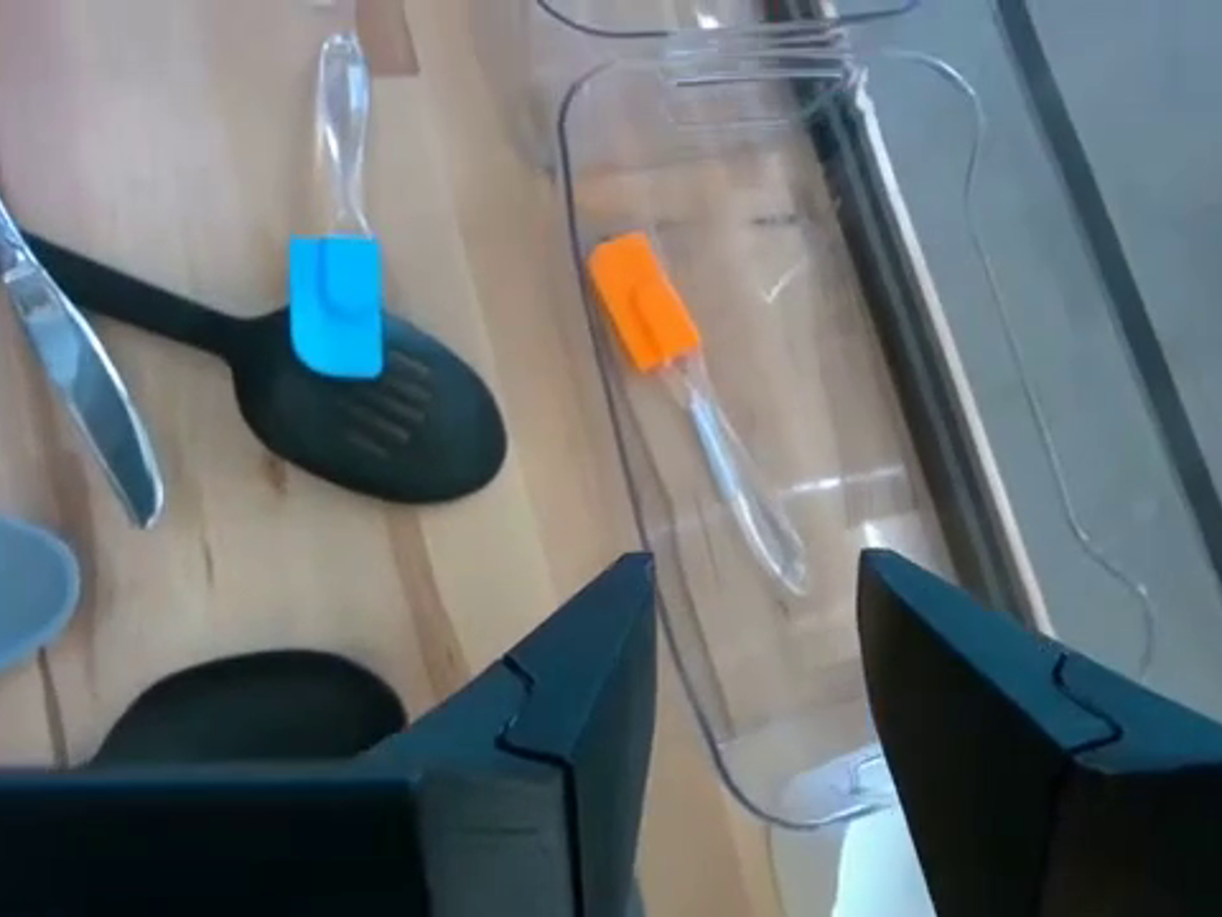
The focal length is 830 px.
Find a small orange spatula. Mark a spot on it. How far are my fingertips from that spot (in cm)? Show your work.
Where the fingertips would meet: at (774, 593), depth ≈ 10.9 cm
Small orange spatula: at (642, 301), depth ≈ 36.5 cm
Forward = object depth − fingertip depth = 36.5 − 10.9 = 25.6 cm
Right of the fingertips ≈ -3.3 cm
Down from the fingertips ≈ -8.5 cm
Straight-line distance = √(forward² + right² + down²) = √(25.6² + (-3.3)² + (-8.5)²) = 27.2 cm
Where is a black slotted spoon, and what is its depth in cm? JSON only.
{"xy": [380, 419], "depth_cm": 30.9}
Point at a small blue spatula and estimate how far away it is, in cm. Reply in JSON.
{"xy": [339, 301], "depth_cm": 30.4}
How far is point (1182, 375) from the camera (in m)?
1.630
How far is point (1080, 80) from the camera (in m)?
1.739
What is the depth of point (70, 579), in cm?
27.2
